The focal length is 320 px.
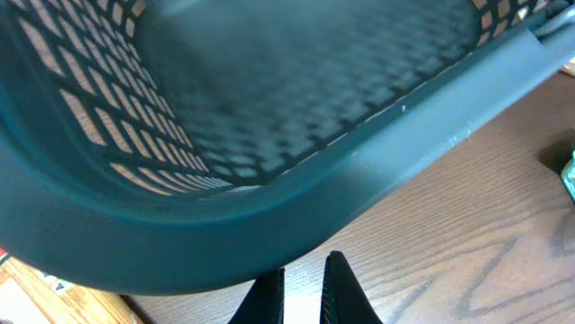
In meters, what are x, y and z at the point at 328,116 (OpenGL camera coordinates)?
(0.044, 0.049, -0.348)

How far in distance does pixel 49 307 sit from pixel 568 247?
1.844ft

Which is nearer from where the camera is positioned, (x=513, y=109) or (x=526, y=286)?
(x=526, y=286)

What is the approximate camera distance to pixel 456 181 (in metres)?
0.377

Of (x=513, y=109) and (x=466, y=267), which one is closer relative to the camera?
(x=466, y=267)

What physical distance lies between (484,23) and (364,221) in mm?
281

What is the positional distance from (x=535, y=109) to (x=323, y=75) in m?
0.283

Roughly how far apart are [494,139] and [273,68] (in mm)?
285

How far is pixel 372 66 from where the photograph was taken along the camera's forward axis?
1.188 ft

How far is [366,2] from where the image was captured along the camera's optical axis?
37.7cm

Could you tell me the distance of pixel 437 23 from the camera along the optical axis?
1.239 ft

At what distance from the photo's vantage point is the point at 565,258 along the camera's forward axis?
0.373 meters

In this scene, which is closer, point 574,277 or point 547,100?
point 574,277

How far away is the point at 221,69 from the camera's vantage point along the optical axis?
1.142 ft

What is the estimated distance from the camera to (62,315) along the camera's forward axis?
28.8cm

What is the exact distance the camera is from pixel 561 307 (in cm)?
36.3

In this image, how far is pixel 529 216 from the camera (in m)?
0.378

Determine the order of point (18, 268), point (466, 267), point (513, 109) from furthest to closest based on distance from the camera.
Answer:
point (513, 109) → point (466, 267) → point (18, 268)

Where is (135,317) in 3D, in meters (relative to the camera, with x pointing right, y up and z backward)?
(-0.149, -0.152, -0.308)

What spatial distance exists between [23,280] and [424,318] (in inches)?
15.94

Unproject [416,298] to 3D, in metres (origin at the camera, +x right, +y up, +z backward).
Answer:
(0.142, -0.151, -0.350)

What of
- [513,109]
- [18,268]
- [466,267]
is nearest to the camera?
[18,268]

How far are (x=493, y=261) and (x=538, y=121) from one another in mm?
188
